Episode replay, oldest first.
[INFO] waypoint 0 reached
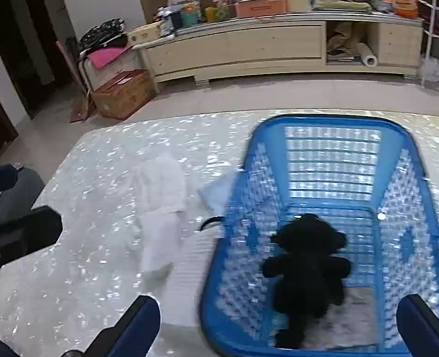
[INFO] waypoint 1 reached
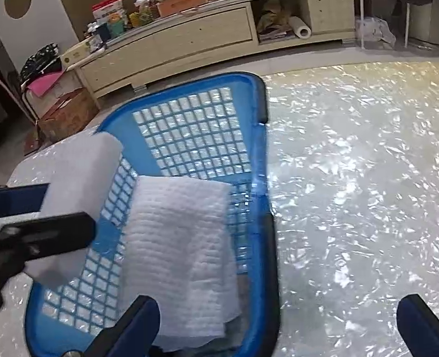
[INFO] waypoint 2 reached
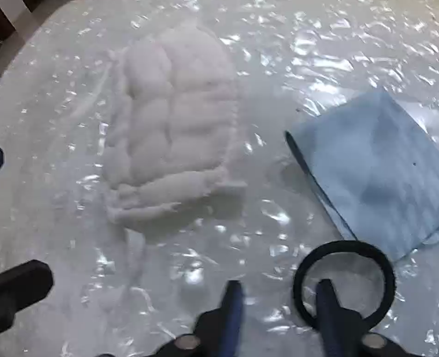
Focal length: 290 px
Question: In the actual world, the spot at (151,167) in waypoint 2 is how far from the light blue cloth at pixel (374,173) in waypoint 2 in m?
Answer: 0.111 m

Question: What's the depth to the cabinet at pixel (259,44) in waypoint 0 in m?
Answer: 1.540 m

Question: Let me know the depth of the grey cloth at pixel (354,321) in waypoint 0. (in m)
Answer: 0.240 m

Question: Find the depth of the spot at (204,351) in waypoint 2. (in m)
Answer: 0.070 m

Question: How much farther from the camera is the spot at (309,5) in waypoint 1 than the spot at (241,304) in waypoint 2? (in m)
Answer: 1.238 m

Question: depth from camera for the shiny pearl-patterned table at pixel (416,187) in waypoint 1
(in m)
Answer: 0.265 m

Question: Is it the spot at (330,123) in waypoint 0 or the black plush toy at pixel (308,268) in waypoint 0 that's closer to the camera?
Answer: the black plush toy at pixel (308,268) in waypoint 0

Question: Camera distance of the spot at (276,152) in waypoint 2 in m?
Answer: 0.151 m

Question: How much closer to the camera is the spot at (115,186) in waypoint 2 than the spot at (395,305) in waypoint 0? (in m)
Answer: 0.072 m

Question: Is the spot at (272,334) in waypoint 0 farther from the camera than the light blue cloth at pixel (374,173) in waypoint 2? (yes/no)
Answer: yes

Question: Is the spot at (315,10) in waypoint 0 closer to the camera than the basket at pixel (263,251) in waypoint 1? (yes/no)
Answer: no

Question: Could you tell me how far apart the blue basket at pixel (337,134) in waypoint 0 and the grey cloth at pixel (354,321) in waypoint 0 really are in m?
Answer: 0.213 m

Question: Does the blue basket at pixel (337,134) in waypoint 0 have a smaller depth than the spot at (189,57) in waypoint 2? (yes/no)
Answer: no

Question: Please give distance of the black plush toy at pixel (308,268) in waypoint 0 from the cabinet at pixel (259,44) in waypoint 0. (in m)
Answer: 1.565 m

